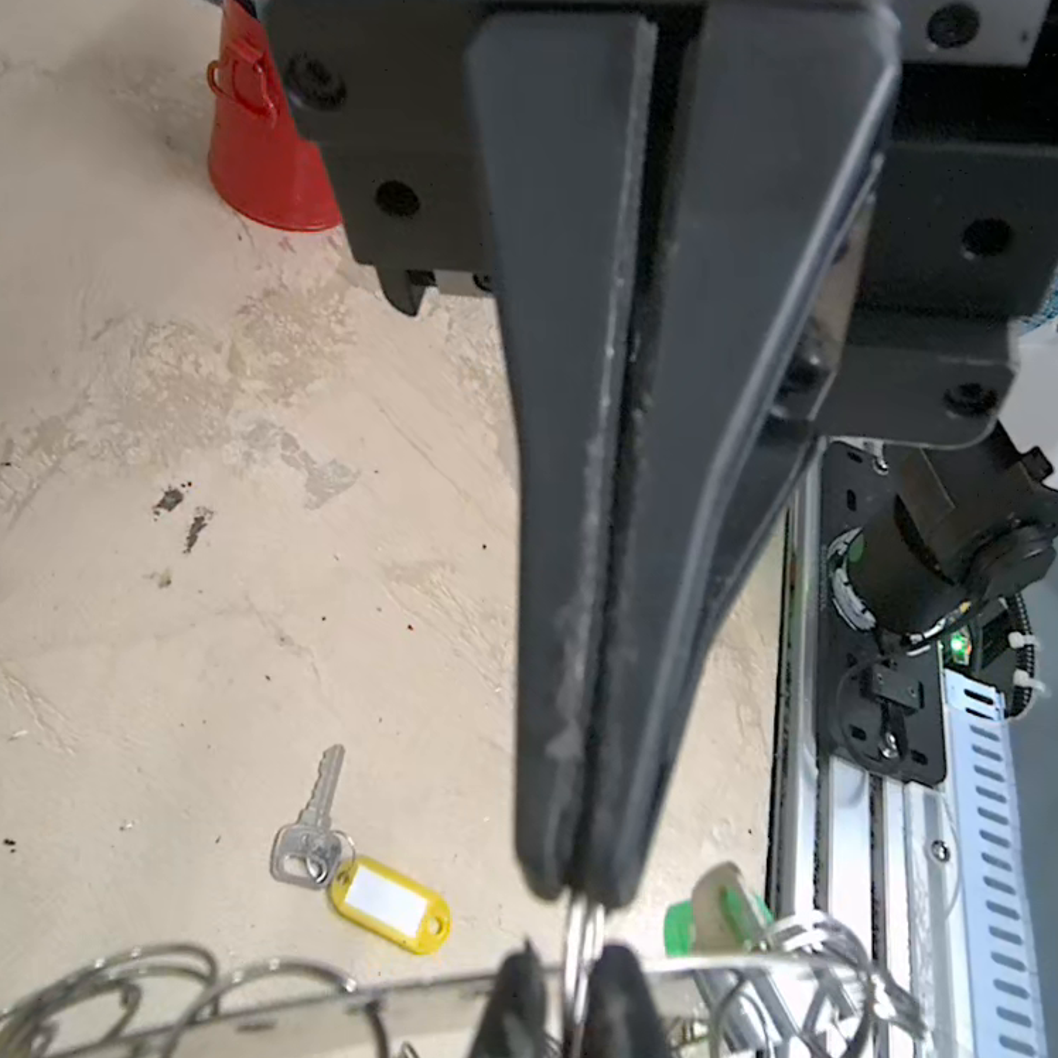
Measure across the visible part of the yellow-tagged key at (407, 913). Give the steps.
Real span: about 4.8 cm
Opposite edges: (337, 877), (447, 935)
Apparent span = sqrt((447 - 337)^2 + (935 - 877)^2) = 124 px
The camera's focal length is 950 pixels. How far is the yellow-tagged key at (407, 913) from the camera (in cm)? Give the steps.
Depth = focal length * real span / apparent span = 950 * 4.8 / 124 = 36.8 cm
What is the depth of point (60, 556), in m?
0.403
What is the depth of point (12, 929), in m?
0.324
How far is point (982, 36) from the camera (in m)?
0.113
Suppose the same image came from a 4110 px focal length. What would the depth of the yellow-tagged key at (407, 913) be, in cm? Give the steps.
Depth = focal length * real span / apparent span = 4110 * 4.8 / 124 = 159.1 cm
